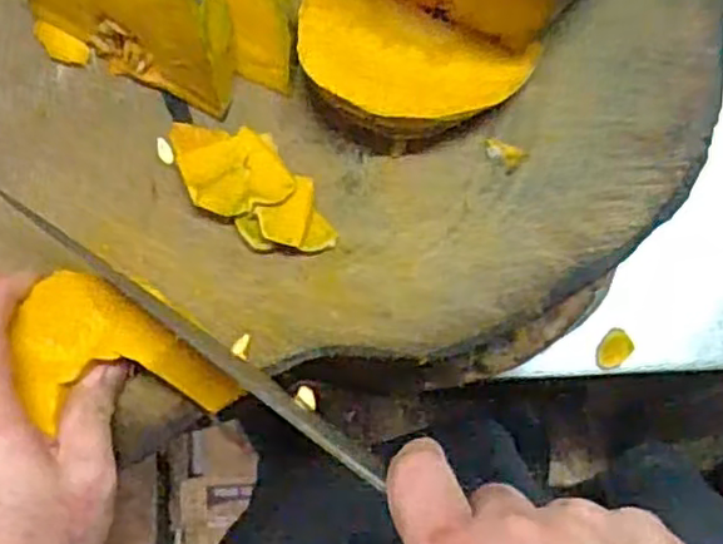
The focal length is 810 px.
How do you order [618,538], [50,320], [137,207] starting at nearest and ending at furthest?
1. [618,538]
2. [50,320]
3. [137,207]

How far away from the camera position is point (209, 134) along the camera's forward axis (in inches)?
15.00

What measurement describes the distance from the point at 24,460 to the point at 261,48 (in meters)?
0.207

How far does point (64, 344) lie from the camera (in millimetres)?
357

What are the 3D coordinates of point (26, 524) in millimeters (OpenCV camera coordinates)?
(-133, 100, 321)

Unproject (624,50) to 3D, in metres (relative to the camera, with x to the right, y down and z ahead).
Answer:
(0.119, -0.100, 0.368)

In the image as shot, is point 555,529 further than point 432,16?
No

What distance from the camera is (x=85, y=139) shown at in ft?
1.309

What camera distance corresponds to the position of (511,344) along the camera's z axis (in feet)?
1.565

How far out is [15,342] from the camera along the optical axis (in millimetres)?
355

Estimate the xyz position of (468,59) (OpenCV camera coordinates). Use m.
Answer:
(0.047, -0.094, 0.361)

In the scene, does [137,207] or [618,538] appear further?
[137,207]

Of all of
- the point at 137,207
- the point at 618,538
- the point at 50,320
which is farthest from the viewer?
the point at 137,207

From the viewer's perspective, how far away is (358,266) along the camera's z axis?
1.244ft

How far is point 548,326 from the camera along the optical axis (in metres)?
0.480

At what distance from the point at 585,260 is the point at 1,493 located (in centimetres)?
26.3

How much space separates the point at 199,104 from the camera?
38.3cm

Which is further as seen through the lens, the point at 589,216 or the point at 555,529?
the point at 589,216

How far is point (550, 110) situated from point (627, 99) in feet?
0.110

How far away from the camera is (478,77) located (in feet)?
1.170

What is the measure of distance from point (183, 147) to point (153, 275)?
63 millimetres

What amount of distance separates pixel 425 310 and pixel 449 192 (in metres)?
0.056

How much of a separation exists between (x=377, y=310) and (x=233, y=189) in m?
0.087
